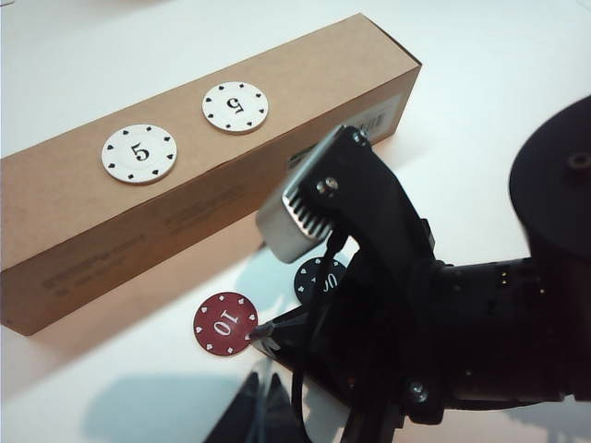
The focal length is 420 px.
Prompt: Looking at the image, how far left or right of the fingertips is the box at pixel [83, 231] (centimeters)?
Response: Looks like 9.9 cm left.

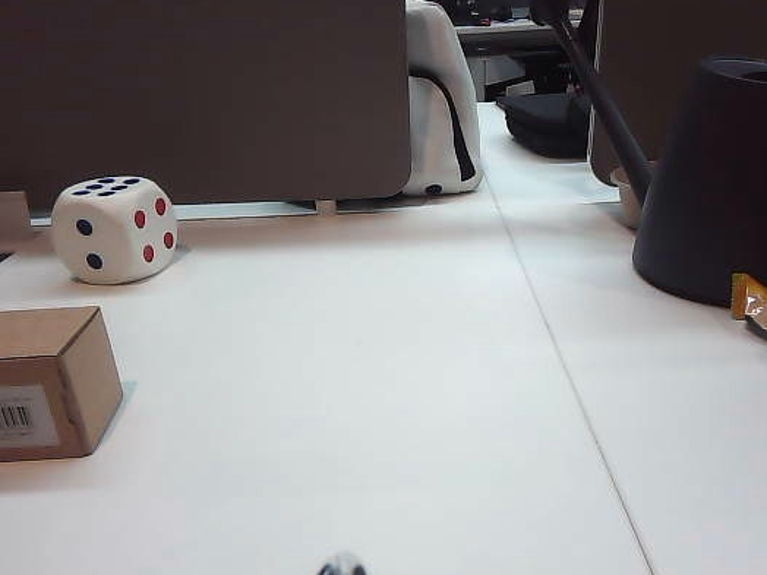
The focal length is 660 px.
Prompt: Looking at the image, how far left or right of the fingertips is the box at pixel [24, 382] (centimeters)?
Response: Looks like 20.4 cm left.

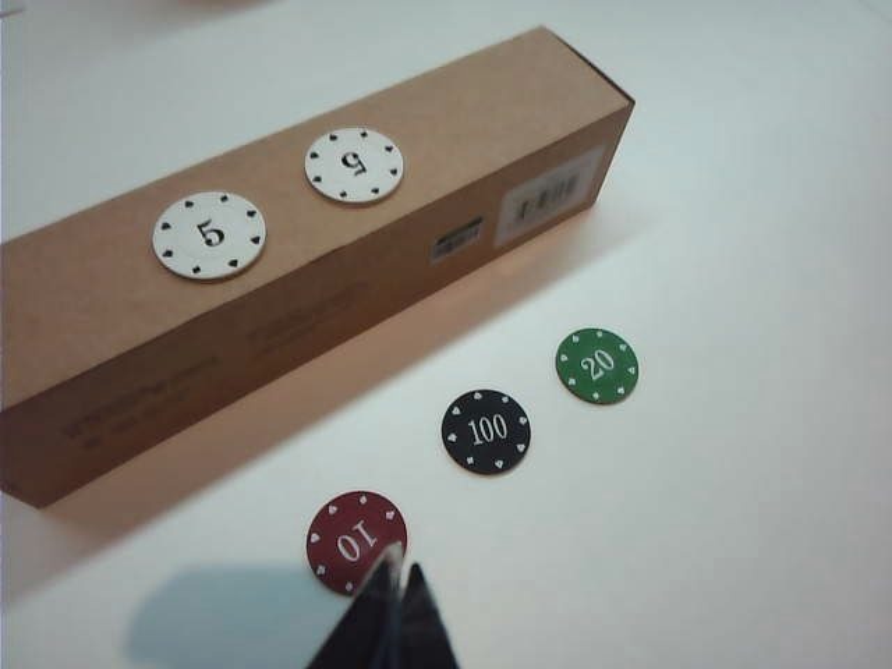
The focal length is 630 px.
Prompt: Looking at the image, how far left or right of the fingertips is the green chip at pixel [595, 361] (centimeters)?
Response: Looks like 7.2 cm right.

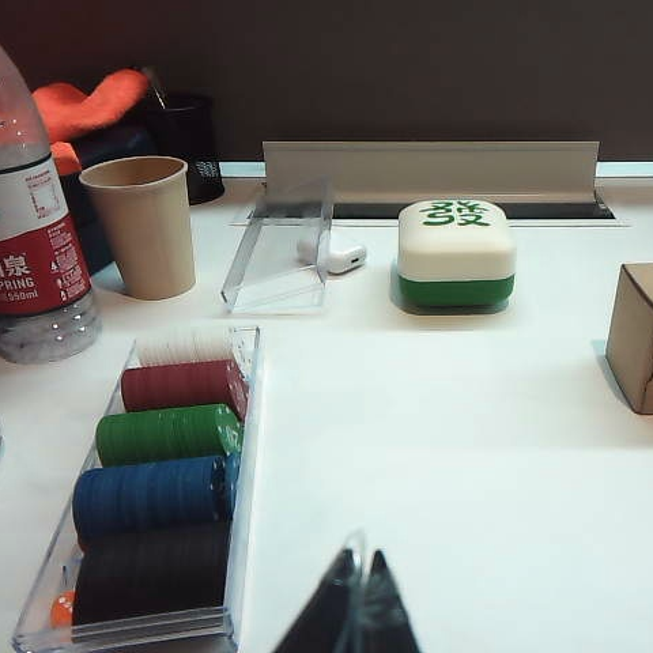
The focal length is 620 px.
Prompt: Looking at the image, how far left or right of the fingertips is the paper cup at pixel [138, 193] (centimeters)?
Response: Looks like 19.0 cm left.

